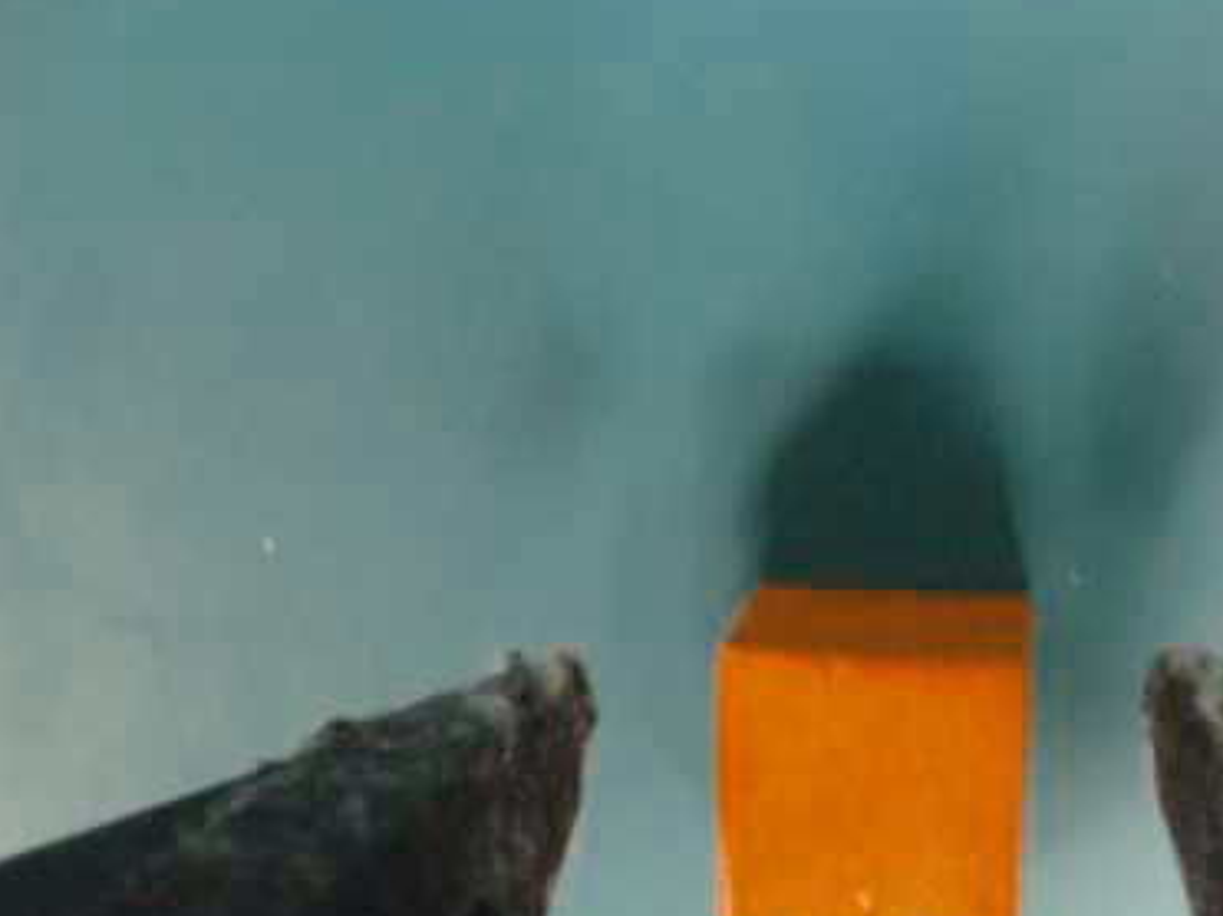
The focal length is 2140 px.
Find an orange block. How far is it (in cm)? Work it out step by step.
Location: (875, 706)
Edges: (721, 768), (1024, 781)
Span in the image = √((1024 − 721)² + (781 − 768)²) = 303 px
Real span ≈ 2.4 cm
Depth = focal length × real span ÷ span in the image = 2140 × 2.4 ÷ 303 = 17.0 cm
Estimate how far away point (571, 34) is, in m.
0.180
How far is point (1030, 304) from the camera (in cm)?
18.2
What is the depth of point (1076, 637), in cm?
18.9
